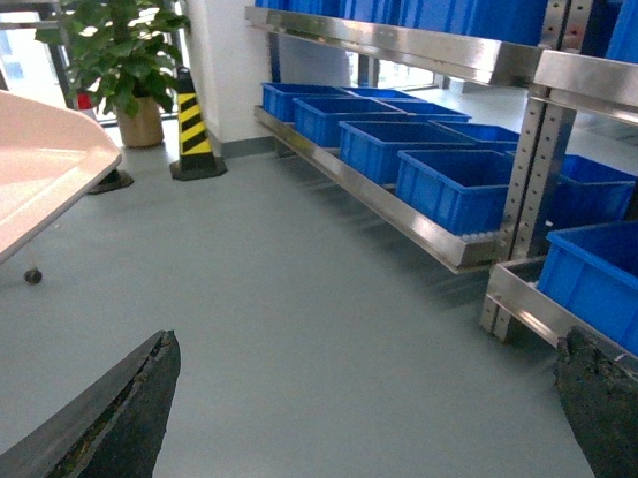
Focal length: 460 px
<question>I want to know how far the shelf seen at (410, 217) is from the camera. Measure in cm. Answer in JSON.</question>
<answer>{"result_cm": 151.5}</answer>
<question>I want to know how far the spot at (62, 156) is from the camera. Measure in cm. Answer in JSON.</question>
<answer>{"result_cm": 33.2}</answer>
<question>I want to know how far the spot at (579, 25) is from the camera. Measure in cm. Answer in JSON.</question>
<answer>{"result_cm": 101.0}</answer>
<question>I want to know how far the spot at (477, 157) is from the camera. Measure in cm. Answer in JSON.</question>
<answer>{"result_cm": 173.8}</answer>
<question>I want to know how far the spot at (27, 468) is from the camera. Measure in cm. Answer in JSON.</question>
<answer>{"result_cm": 6.4}</answer>
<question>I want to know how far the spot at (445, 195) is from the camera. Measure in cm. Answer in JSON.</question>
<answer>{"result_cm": 139.8}</answer>
